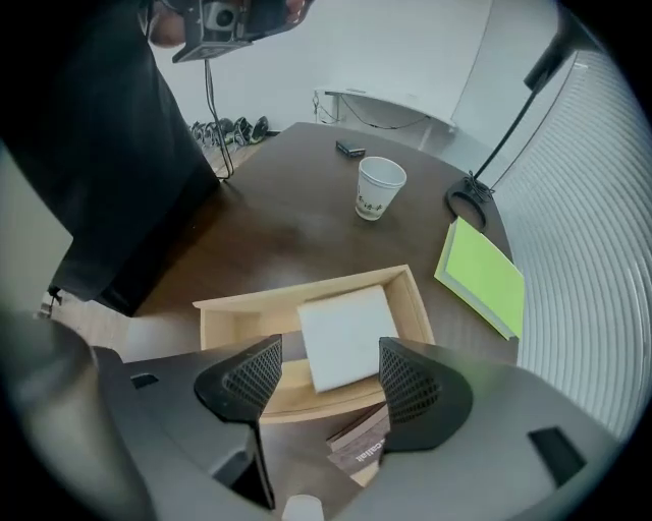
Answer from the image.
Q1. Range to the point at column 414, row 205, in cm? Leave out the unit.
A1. 29.9

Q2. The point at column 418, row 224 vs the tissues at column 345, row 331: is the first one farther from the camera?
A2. yep

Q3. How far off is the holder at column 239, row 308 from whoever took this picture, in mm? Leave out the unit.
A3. 156

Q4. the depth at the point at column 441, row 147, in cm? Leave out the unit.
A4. 103.0

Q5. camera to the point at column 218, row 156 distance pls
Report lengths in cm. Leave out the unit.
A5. 151.5

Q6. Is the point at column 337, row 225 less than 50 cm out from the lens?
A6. yep

